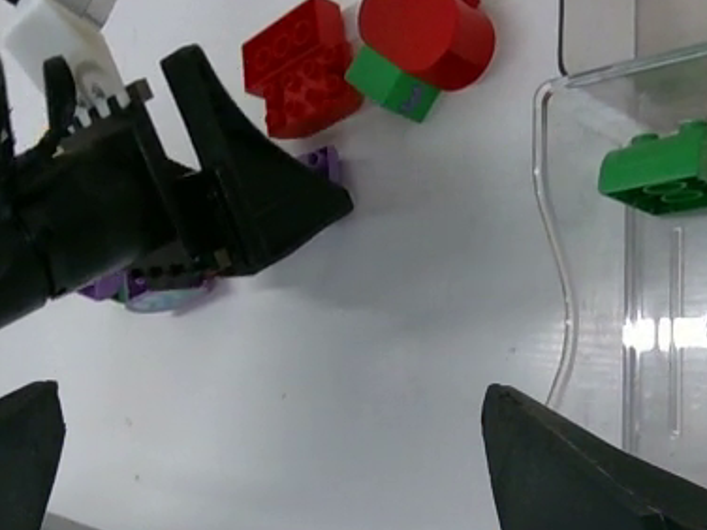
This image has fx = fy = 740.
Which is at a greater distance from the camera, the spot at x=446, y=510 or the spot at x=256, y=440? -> the spot at x=256, y=440
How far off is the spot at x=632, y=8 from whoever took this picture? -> 12.0 in
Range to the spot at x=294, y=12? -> 16.1 in
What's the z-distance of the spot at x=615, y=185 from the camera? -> 9.8 in
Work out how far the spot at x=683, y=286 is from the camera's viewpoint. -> 10.9 in
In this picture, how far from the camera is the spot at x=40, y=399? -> 5.2 in
